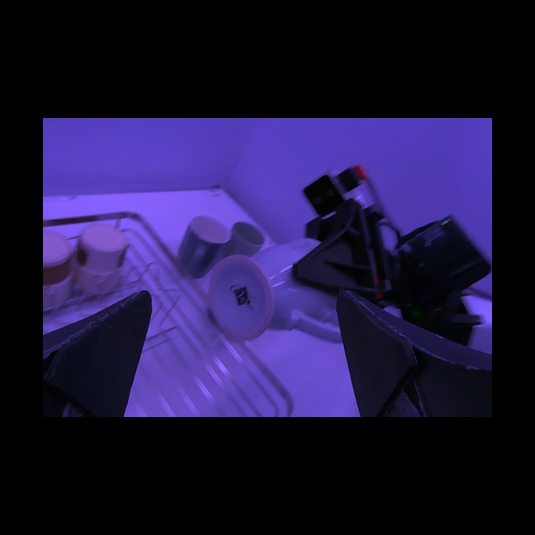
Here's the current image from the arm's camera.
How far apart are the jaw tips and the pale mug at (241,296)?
0.093m
